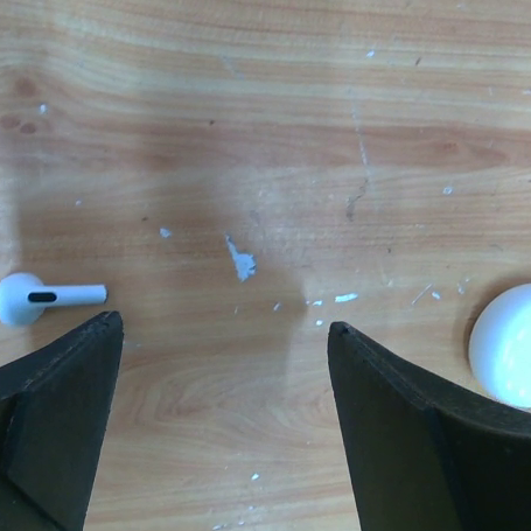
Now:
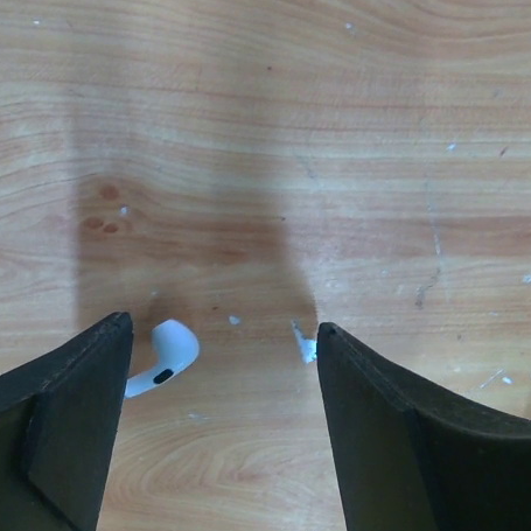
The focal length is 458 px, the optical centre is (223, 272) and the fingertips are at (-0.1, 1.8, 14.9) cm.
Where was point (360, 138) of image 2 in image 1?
[284, 40]
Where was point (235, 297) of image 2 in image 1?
[165, 206]
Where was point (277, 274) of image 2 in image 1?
[208, 183]
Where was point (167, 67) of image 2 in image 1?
out of view
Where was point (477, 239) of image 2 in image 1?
[400, 149]
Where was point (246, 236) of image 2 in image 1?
[174, 140]
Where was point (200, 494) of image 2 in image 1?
[136, 434]
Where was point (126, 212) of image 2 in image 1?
[45, 111]
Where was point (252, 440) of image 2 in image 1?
[189, 369]
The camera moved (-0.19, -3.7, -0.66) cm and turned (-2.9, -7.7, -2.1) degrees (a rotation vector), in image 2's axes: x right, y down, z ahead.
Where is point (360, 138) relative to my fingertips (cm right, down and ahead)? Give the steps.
Same point in image 1: (284, 40)
Lens distortion: small
With the camera's turn undone = (284, 40) rotated by (2.9, 7.7, 2.1) degrees = (360, 6)
Disparity in y = 6 - 138 = -132 px
Pixels from centre = 6 - 272 = -266 px
Depth = (focal length × move down - pixels from centre × move ahead) / disparity = (458 × (-3.7) - (-266) × (-0.66)) / (-132) = (-1694.6 - 175.56) / (-132) = -1870.16 / (-132) = 14.2 cm
Right of the camera = (x - centre x) × depth / focal length = (360 - 223) × 14.2 / 458 = 4.2 cm
Down from the camera = (y - centre y) × depth / focal length = (138 - 272) × 14.2 / 458 = -4.2 cm
From the fingertips = (right, down, depth) - fingertips = (4.2, -4.2, 14.2) - (-0.1, 1.8, 14.9) = (4.3, -6.0, -0.7) cm
Between the fingers? no
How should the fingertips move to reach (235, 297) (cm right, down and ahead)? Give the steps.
Same point in image 1: (165, 206)
Lens distortion: small
With the camera's turn undone = (165, 206) rotated by (2.9, 7.7, 2.1) degrees = (230, 182)
Disparity in y = 182 - 297 = -115 px
Pixels from centre = 182 - 272 = -90 px
Depth = (focal length × move down - pixels from centre × move ahead) / disparity = (458 × (-3.7) - (-90) × (-0.66)) / (-115) = (-1694.6 - 59.4) / (-115) = -1754 / (-115) = 15.3 cm
Right of the camera = (x - centre x) × depth / focal length = (235 - 223) × 15.3 / 458 = 0.4 cm
Down from the camera = (y - centre y) × depth / focal length = (297 - 272) × 15.3 / 458 = 0.8 cm
From the fingertips = (right, down, depth) - fingertips = (0.4, 0.8, 15.3) - (-0.1, 1.8, 14.9) = (0.5, -1.0, 0.4) cm
Between the fingers? maybe
